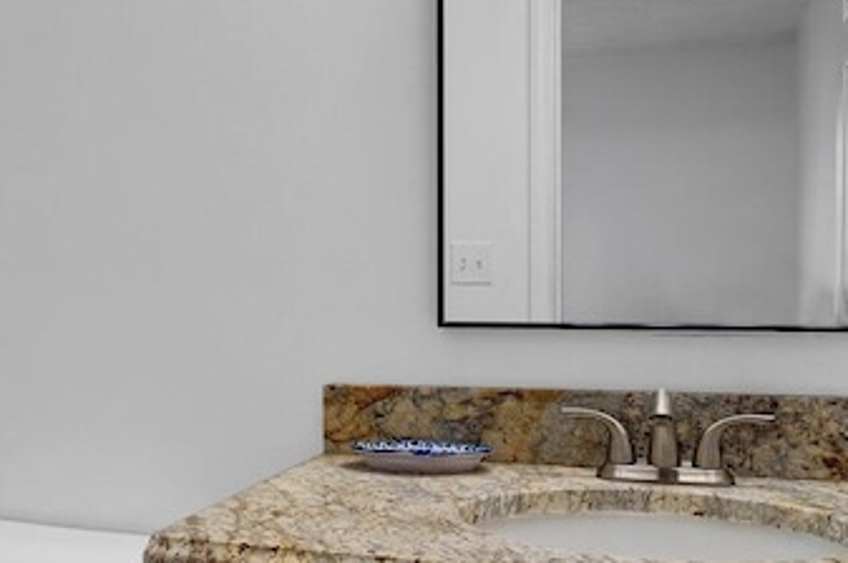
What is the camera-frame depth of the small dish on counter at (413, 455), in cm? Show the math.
Edges: (353, 457), (488, 457)
Actual span across the line of sight ≈ 17.6 cm
Apparent span = 488 - 353 = 135 px
Focal length ≈ 1180 px
Depth = focal length · actual span / apparent span = 1180 · 17.6 / 135 = 153.8 cm
